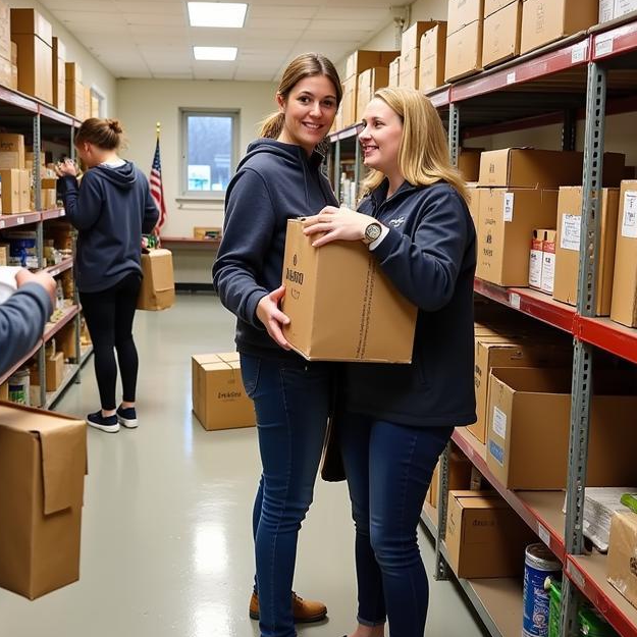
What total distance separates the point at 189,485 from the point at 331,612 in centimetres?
130

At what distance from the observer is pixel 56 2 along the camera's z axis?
21.5 ft

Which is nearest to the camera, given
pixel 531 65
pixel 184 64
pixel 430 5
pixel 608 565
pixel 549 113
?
pixel 608 565

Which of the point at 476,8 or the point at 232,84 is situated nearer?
the point at 476,8

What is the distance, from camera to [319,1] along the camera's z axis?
6.51 metres

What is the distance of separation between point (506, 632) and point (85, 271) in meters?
2.96

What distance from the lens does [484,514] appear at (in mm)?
2729

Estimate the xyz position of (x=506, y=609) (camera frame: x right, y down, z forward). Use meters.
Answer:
(0.60, 0.94, 2.57)

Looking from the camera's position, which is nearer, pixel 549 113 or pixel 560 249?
pixel 560 249

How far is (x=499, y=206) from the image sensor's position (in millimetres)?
2489

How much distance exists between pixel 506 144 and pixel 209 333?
4.14 m

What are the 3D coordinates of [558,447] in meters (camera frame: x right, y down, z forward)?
(0.70, 0.38, 2.36)

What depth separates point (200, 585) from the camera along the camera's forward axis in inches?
111

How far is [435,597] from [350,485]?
0.88m

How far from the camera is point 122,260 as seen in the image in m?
4.36

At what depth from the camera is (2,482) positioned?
4.44 ft

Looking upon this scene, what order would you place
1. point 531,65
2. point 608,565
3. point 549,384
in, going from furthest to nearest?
point 549,384 > point 531,65 > point 608,565

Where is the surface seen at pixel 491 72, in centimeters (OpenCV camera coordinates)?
(55, -78, 253)

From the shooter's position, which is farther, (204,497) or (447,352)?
(204,497)

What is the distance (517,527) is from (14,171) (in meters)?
2.98

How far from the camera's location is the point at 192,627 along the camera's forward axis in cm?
253

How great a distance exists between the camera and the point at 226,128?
38.4ft

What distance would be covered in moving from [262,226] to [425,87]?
216cm
